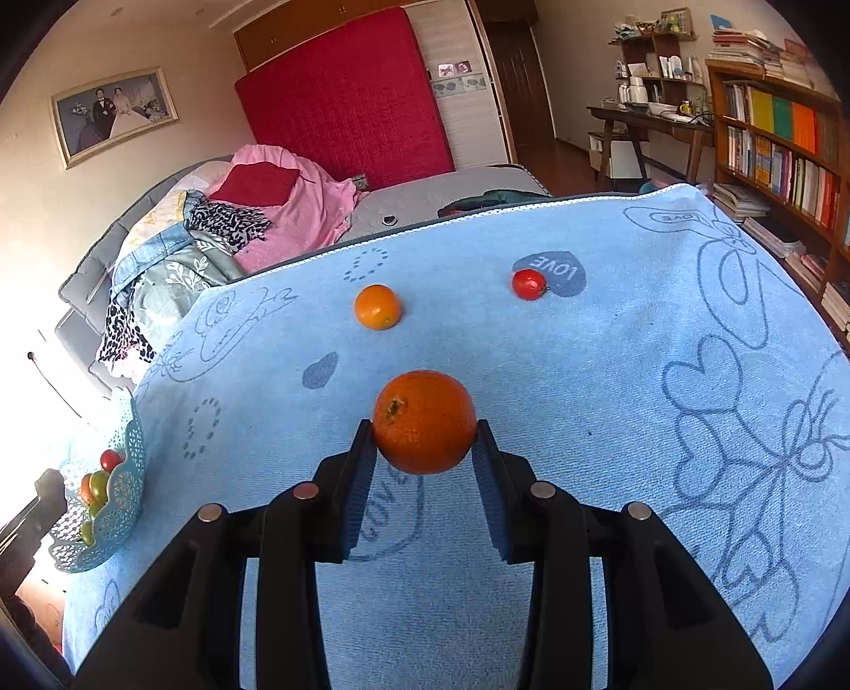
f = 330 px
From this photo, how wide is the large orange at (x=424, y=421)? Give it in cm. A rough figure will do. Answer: 4 cm
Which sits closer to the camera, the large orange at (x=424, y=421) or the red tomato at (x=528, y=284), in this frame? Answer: the large orange
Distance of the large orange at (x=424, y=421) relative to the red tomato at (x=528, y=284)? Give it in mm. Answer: 174 mm
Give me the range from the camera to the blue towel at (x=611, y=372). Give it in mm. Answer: 181 mm
